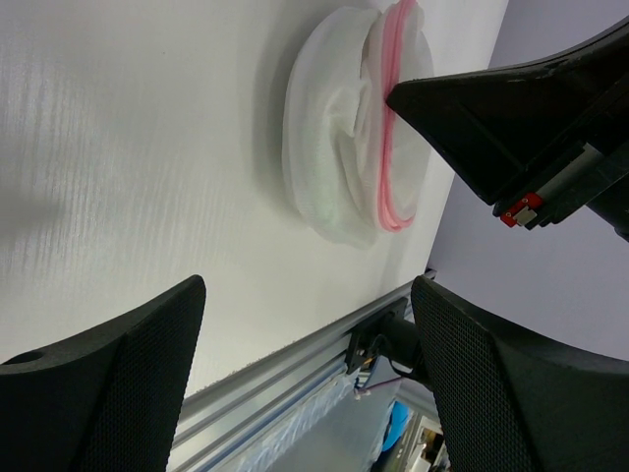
### Which is the more distant of the spot at (x=341, y=76) and the spot at (x=447, y=307)?
The spot at (x=341, y=76)

### Which is the more distant of the spot at (x=209, y=444) and the spot at (x=235, y=30)?
The spot at (x=209, y=444)

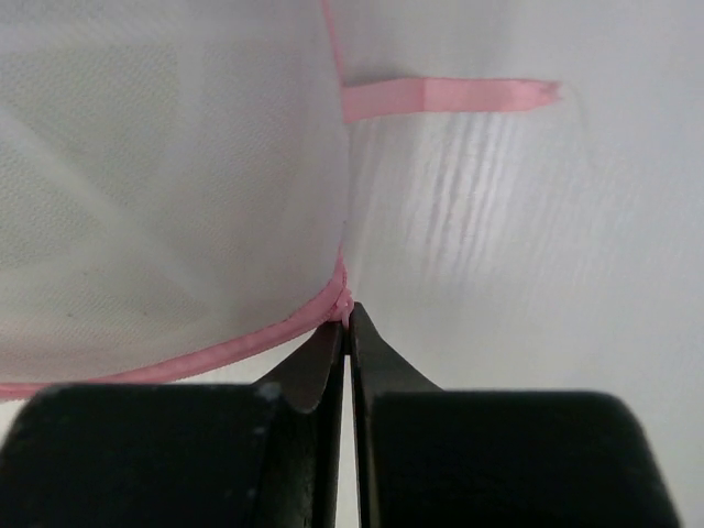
### Which is the more distant of the spot at (x=167, y=376) and the spot at (x=31, y=138)?
The spot at (x=167, y=376)

### Which is the more distant of the spot at (x=124, y=446) and the spot at (x=328, y=372)?
The spot at (x=328, y=372)

